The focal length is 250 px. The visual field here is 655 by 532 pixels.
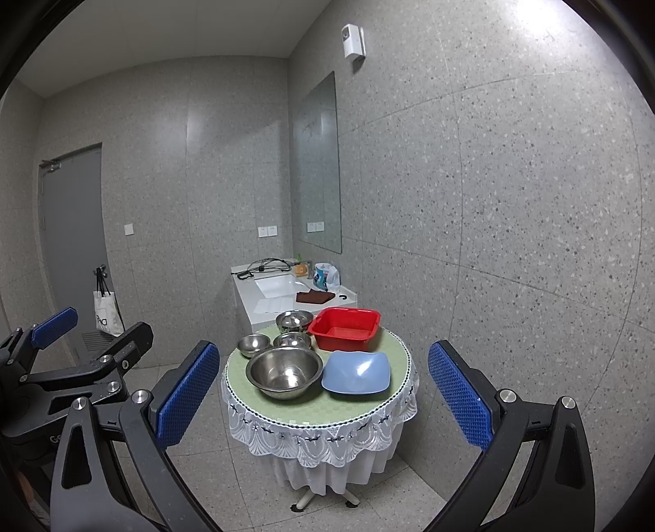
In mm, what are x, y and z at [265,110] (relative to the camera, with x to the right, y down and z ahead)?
(-515, -1477, 1903)

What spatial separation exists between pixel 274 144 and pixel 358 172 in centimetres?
120.6

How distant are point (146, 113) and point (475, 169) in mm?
2400

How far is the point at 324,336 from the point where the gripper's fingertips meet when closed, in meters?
0.708

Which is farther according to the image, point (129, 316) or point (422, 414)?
point (129, 316)

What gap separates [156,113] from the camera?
149.6 centimetres

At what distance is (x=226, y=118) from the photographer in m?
1.786

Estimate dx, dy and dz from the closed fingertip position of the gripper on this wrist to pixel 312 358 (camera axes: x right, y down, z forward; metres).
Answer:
(-0.028, 0.206, 0.564)

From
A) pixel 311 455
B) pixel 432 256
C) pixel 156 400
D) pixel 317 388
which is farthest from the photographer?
pixel 432 256

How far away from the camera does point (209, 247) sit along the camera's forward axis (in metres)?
2.035

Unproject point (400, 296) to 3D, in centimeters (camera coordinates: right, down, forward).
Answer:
(35.3, 10.3, 109.8)

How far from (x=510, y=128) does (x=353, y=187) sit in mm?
900

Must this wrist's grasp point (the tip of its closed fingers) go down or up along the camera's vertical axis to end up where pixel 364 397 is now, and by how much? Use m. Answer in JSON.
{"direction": "down", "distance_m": 0.299}

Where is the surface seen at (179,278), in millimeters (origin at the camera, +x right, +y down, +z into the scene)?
(-1252, 43, 1974)

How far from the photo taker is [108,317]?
66.24 inches

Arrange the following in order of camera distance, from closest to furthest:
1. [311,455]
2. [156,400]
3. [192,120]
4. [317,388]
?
[156,400], [311,455], [317,388], [192,120]

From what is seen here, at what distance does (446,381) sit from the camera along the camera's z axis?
0.097 m

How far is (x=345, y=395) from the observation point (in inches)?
24.97

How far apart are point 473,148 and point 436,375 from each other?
2.592 ft

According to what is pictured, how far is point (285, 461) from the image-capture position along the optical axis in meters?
0.600

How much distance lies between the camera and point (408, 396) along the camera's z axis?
25.15 inches

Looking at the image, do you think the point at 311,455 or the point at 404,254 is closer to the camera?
the point at 311,455

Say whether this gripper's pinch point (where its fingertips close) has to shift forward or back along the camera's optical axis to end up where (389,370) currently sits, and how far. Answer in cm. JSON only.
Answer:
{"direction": "forward", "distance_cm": 52.0}

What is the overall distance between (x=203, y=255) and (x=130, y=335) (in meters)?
2.121

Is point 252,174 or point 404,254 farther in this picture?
point 252,174

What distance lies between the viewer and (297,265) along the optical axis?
6.684ft

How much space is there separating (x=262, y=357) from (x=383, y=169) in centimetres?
91.1
